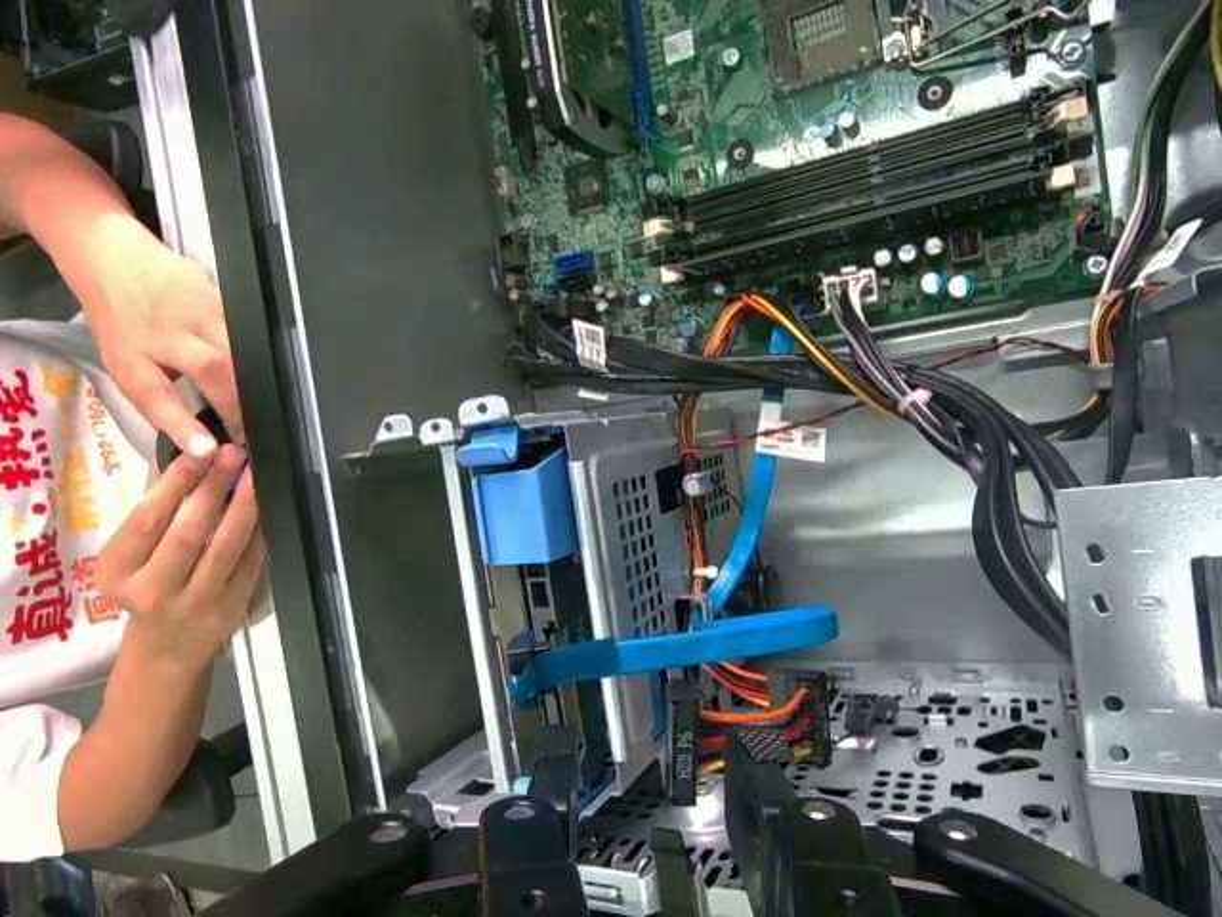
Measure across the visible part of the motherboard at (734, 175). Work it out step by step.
Real size ≈ 24.8 cm
Opposite edges: (497, 175), (1104, 175)
Size in pixels = 1104 - 497 = 607 px
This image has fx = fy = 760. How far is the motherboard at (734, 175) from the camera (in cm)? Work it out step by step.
Depth = focal length · real size / size in pixels = 760 · 24.8 / 607 = 31.1 cm
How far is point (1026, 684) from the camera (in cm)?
29.5
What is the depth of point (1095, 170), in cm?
25.5
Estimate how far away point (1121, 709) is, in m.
0.15
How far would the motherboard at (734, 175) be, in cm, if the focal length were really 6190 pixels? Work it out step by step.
Depth = focal length · real size / size in pixels = 6190 · 24.8 / 607 = 252.9 cm
